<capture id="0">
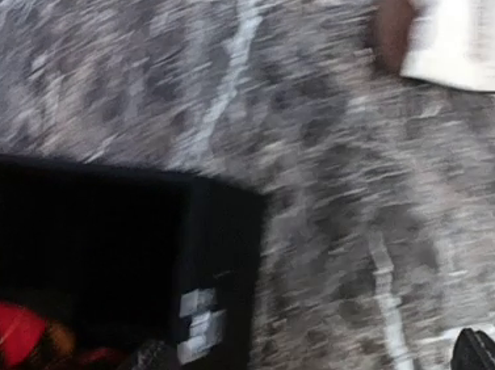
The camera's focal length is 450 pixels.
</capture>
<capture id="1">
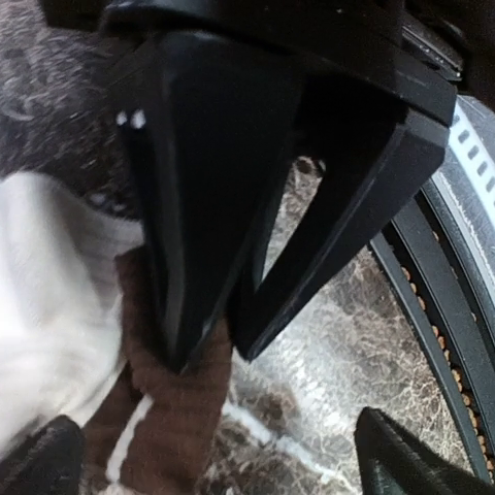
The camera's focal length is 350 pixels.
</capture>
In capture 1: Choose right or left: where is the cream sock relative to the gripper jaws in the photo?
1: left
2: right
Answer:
1: left
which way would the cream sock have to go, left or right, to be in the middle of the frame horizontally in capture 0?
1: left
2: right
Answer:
1: left
